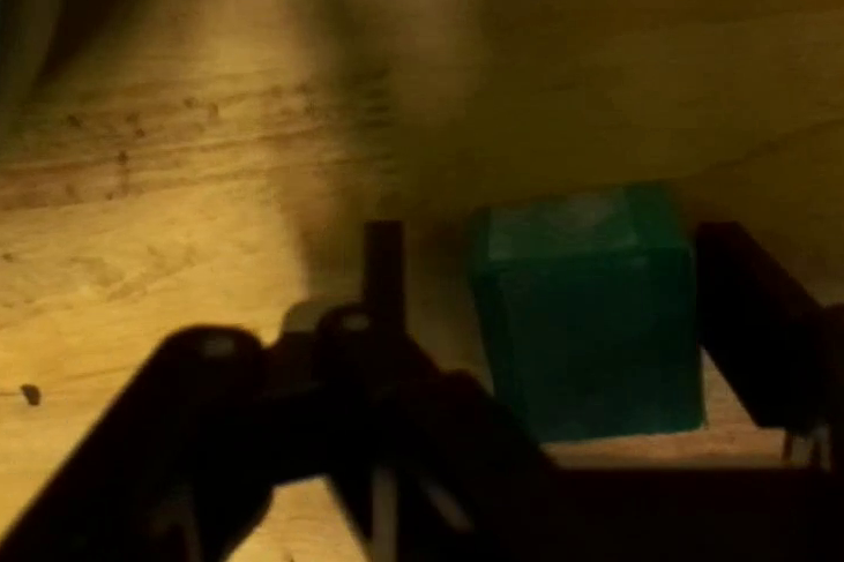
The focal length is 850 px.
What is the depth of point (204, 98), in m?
0.17
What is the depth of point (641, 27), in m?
0.15
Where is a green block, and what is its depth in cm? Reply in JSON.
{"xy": [582, 256], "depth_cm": 14.6}
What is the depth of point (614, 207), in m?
0.16
